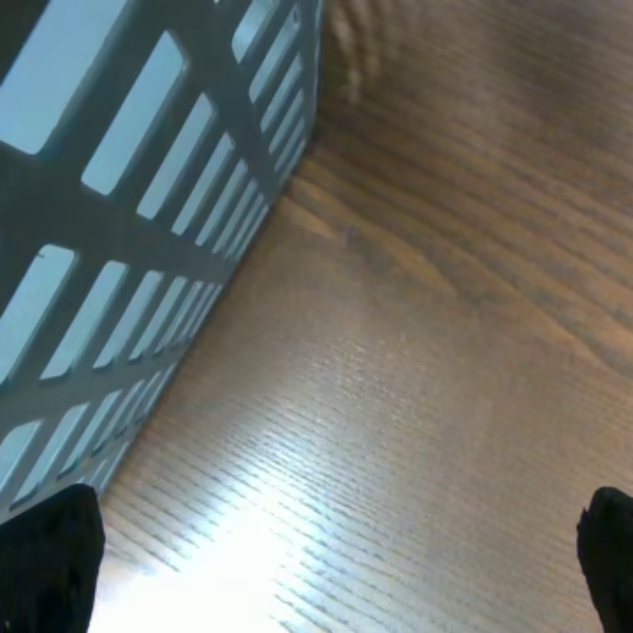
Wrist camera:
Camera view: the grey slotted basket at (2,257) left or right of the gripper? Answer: left
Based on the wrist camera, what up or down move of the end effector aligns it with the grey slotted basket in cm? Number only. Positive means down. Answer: -4.6
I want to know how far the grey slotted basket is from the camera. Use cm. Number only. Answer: 7.6
